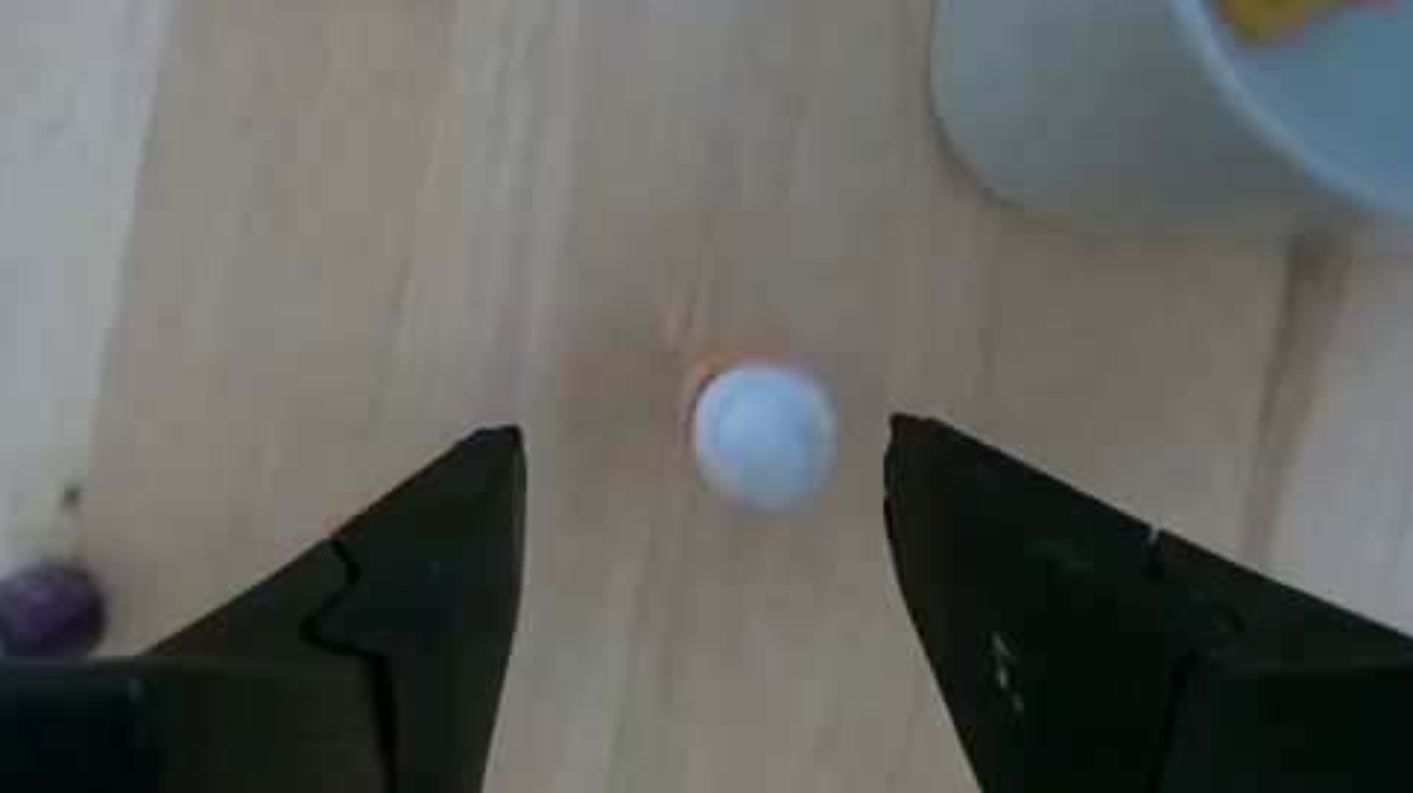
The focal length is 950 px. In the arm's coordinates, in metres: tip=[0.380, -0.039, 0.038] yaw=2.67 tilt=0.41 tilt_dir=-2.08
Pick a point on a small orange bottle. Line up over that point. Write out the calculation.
Small orange bottle: at (762, 431)
Going straight down, the gripper lands at: (689, 433)
Error right in the image: about 0.009 m
Error up in the image: about 0.000 m
Image right, in the arm's axes = (cos(yaw), sin(yaw)) = (cos(2.67), sin(2.67)) = (-0.891, 0.454)
Image up, in the arm's axes = (-sin(yaw), cos(yaw)) = (-0.454, -0.891)
Move = error right * image right + error up * image up = 0.009 * (-0.891, 0.454) + 0.000 * (-0.454, -0.891) = (-0.008, 0.004) m
Target = tip + move = (0.380, -0.039) + (-0.008, 0.004) = (0.372, -0.035) m
Distance to move = sqrt((-0.008)^2 + 0.004^2) = 0.009 m
Already lined up (within 0.02 m)? 0.009 < 0.02, so yes
